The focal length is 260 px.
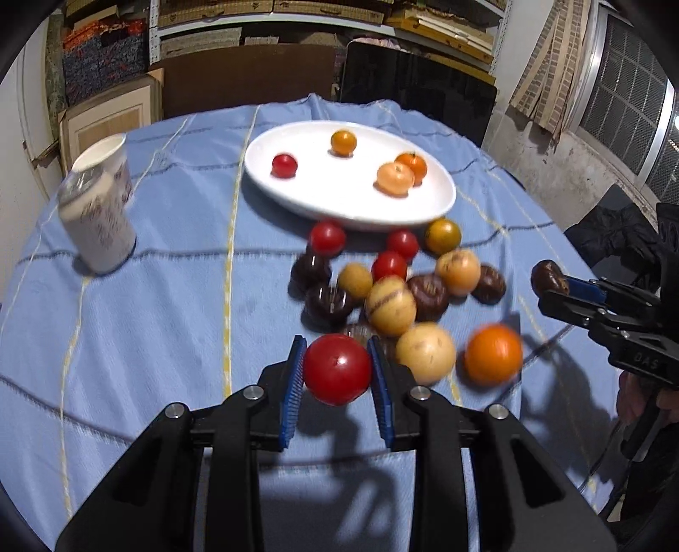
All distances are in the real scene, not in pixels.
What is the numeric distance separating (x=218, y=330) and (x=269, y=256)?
77 millimetres

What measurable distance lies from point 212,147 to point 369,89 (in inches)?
124.79

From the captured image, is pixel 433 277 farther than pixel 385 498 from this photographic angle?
Yes

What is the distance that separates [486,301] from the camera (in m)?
0.217

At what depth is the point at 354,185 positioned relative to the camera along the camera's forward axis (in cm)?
29.4

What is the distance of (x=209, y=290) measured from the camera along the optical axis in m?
0.189

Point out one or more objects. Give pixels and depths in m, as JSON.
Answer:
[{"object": "red tomato", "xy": [338, 369], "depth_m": 0.098}, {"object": "blue tablecloth", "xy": [148, 318], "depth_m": 0.164}]

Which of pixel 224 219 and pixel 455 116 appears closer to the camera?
pixel 224 219

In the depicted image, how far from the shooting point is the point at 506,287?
22.8cm

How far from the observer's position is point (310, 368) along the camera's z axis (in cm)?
10.1

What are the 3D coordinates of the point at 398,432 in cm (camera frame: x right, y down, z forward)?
(1.7, 4.1, 6.1)

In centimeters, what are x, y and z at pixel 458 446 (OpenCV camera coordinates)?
(3.0, 4.1, 5.0)

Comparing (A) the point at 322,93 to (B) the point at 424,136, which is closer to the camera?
(B) the point at 424,136

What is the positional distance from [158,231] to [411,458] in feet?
0.958

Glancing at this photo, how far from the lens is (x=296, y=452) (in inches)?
5.13

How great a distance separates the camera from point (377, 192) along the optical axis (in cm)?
29.2

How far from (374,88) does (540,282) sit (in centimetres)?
332.3

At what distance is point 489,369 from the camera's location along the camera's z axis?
14.9 cm
